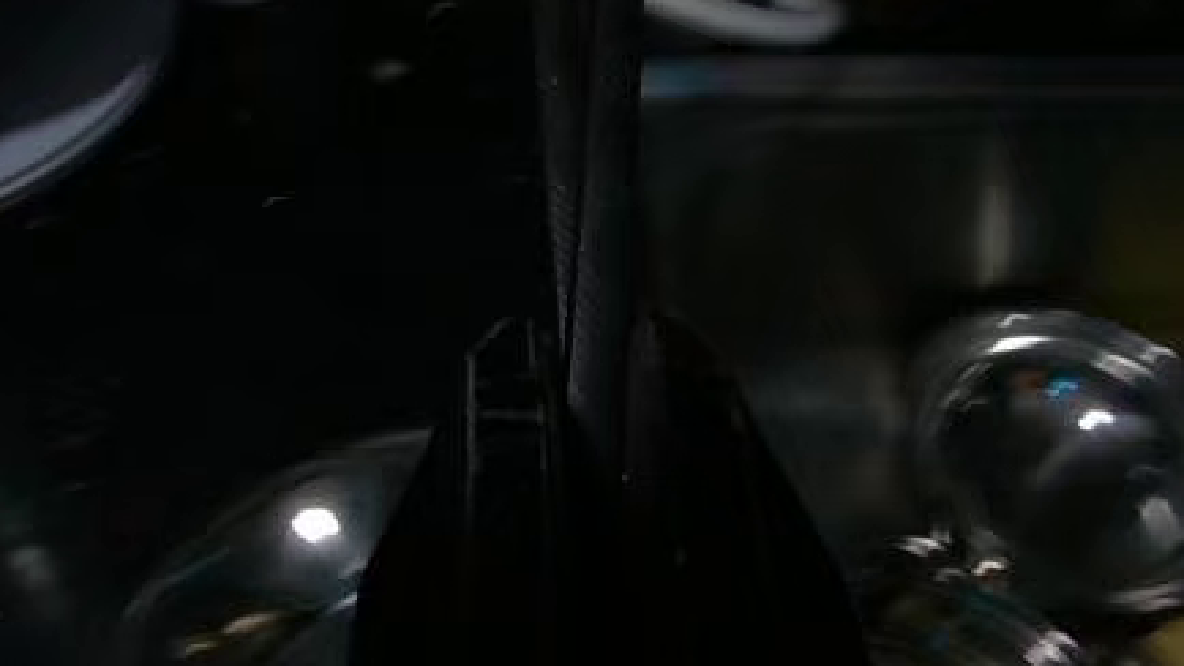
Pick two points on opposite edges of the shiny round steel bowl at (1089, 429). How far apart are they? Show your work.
Actual span ≈ 15.4 cm
Opposite edges: (1089, 317), (1089, 615)
Span in pixels = 615 − 317 = 298 px
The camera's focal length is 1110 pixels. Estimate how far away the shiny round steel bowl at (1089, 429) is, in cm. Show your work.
Distance from the camera = focal length × actual span / span in pixels = 1110 × 15.4 / 298 = 57.4 cm
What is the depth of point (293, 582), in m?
0.260
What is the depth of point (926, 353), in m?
0.591
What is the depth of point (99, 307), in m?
0.403
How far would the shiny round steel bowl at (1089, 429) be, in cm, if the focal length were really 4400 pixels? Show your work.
Distance from the camera = focal length × actual span / span in pixels = 4400 × 15.4 / 298 = 227.4 cm
